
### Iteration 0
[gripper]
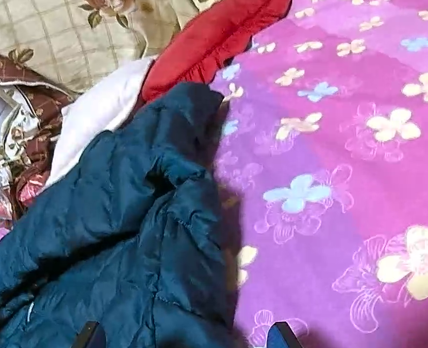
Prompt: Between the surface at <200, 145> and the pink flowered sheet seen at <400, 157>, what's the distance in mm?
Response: 179 mm

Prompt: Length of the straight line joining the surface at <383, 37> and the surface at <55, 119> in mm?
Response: 981 mm


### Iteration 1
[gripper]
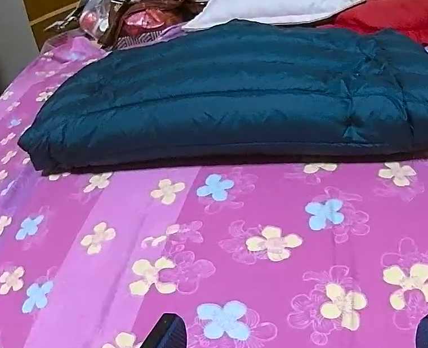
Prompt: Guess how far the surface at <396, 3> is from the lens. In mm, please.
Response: 645 mm

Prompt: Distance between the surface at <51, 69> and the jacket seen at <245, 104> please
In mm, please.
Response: 828 mm

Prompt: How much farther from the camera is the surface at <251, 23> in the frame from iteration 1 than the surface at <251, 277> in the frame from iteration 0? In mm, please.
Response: 329 mm

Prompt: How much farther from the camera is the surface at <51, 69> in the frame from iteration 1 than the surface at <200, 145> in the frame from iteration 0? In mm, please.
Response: 646 mm

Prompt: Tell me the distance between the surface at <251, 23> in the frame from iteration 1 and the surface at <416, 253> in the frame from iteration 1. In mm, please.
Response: 411 mm

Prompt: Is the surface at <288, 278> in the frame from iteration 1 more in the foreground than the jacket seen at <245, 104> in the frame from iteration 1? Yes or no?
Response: yes

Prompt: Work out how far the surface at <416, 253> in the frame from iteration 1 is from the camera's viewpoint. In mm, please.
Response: 249 mm

